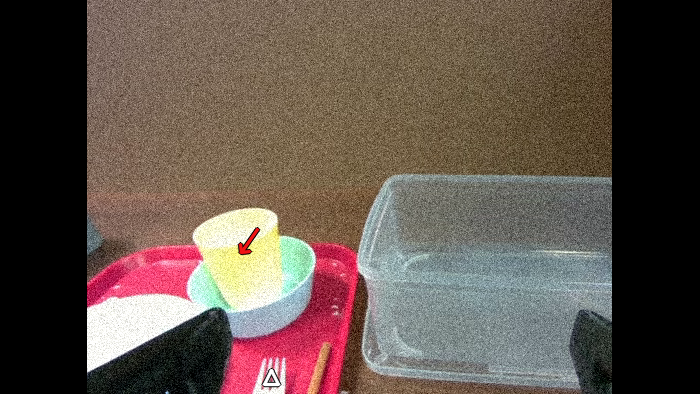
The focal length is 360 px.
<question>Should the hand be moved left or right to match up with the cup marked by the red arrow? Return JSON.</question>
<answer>{"value": "left"}</answer>
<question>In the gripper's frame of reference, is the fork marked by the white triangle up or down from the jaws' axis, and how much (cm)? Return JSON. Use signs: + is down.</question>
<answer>{"down_cm": 18.3}</answer>
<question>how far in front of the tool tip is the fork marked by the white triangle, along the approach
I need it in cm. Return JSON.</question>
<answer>{"value_cm": 12.8}</answer>
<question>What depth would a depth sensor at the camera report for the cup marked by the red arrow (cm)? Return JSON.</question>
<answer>{"value_cm": 31.4}</answer>
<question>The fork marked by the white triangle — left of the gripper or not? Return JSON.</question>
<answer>{"value": true}</answer>
